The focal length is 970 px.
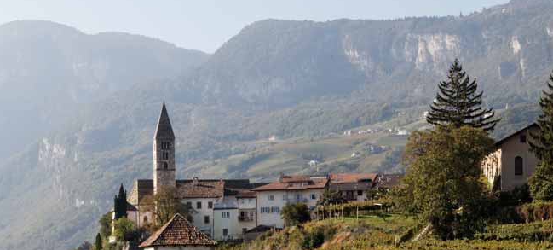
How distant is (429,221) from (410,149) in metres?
7.11

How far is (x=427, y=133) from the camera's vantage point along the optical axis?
71.7 meters

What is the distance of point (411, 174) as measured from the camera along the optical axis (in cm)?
6878

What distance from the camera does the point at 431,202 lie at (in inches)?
2536

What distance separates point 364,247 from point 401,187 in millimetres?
6974

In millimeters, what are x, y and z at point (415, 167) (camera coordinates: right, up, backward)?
(9888, -3033, -68393)

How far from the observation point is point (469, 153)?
68300 mm

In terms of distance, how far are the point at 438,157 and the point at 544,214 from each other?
8.46 meters

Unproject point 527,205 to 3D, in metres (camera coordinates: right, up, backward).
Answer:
(17.16, -5.49, -65.21)

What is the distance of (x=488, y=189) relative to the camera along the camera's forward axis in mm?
76638

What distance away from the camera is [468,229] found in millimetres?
63638

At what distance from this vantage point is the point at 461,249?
55.4 m

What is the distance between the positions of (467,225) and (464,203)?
177 cm

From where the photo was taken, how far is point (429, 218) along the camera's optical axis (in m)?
64.8

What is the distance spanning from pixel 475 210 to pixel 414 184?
482cm

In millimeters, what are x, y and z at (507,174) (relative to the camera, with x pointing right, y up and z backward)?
(19017, -4067, -78576)

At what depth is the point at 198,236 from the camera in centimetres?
5863

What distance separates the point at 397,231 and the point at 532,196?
400 inches
